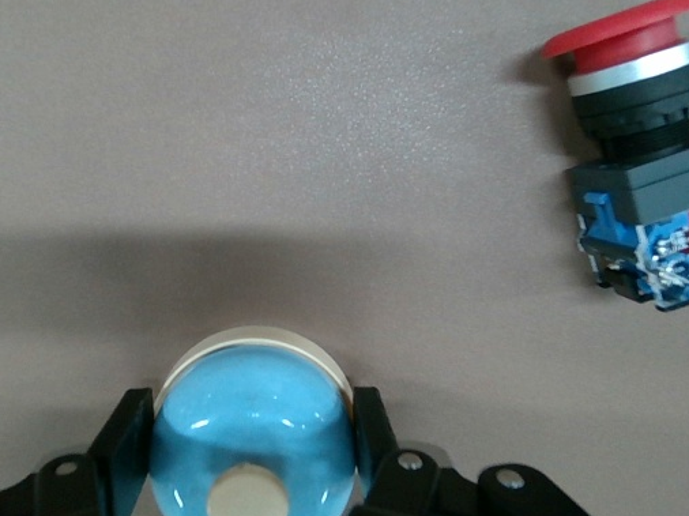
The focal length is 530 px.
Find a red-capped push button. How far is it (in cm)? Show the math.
Pixel: (642, 30)
Edge pixels: (622, 11), (638, 57)
Size in the image = √((638 − 622)² + (57 − 11)²) = 49 px
Actual size ≈ 1.2 cm
Depth = focal length × actual size / size in the image = 530 × 1.2 / 49 = 13.0 cm
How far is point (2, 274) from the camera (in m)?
0.16
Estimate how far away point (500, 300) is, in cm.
16.3
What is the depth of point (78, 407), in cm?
16.6
